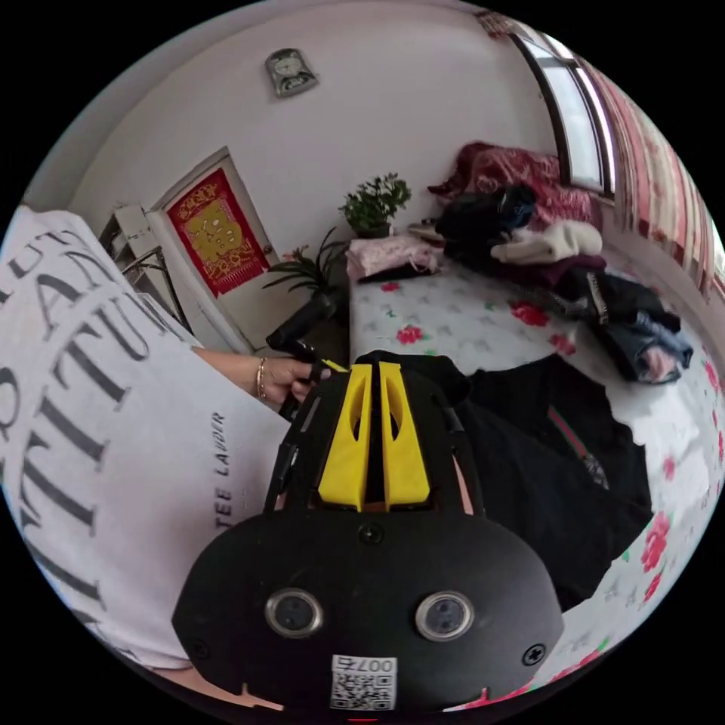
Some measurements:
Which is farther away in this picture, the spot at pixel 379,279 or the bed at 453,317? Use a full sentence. Depth comparison of the spot at pixel 379,279 and the bed at 453,317: the farther is the spot at pixel 379,279.
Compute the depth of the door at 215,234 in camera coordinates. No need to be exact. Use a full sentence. Looking through the camera, the door at 215,234 is about 1140 millimeters away.
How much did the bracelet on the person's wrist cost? The photo can't show what the bracelet cost.
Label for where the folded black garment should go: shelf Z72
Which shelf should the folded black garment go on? Shelf Z72
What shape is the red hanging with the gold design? Rectangular
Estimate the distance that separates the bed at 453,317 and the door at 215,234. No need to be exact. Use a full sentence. distance from the bed at 453,317 to the door at 215,234 is roughly 1689 millimeters
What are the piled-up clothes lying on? They are lying on a bed with a white, floral-patterned cover.
